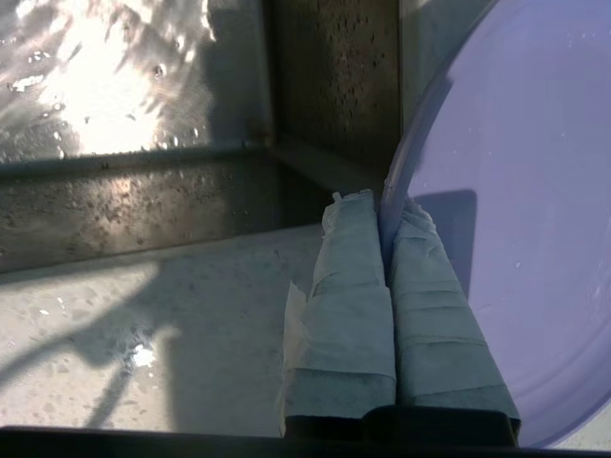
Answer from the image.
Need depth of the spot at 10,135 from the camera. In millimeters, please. 339 mm.
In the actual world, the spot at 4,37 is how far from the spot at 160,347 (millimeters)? 291 mm.
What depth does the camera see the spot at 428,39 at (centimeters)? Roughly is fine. 17 cm.
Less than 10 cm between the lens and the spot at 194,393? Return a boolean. False
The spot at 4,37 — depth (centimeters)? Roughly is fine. 32 cm.
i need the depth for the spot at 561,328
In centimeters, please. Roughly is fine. 19 cm.
